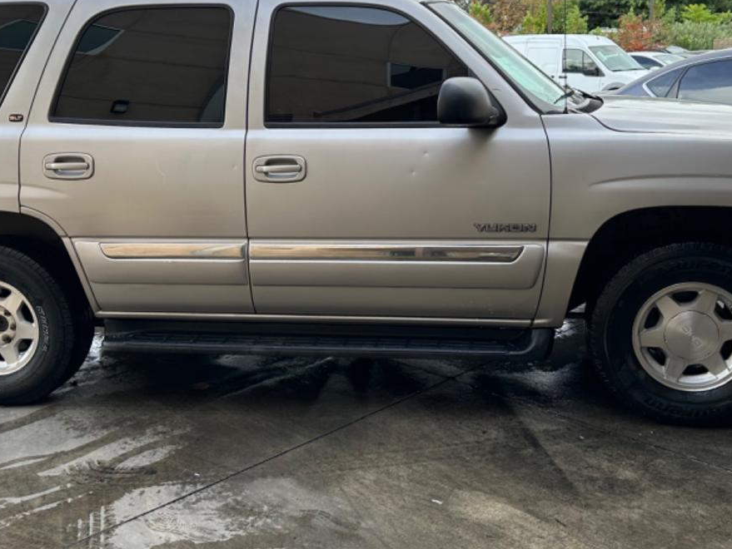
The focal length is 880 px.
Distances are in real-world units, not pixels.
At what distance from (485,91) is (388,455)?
1616 mm

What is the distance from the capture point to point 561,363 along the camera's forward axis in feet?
13.2

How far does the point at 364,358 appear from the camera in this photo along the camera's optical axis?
502 centimetres

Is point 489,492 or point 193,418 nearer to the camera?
point 489,492

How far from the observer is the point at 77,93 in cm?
411

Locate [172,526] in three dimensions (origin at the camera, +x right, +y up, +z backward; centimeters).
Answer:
(-71, -93, -333)

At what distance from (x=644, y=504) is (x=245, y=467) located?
1606 mm

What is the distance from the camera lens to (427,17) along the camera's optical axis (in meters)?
3.92

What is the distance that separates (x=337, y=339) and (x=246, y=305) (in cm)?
45

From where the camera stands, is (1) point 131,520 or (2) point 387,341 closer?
(1) point 131,520

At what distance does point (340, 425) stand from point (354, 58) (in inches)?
66.7

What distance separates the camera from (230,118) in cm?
396

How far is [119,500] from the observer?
3.54 meters

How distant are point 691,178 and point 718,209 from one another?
0.92 feet

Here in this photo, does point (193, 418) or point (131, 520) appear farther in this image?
point (193, 418)

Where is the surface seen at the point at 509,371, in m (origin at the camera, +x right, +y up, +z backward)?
(0.73, -0.49, -4.58)

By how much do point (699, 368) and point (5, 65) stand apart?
355cm

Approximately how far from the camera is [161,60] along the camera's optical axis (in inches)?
160

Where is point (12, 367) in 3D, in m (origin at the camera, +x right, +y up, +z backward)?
(-1.76, -0.46, -4.43)

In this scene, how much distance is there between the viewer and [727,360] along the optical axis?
397 cm

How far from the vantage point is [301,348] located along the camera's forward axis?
13.4ft
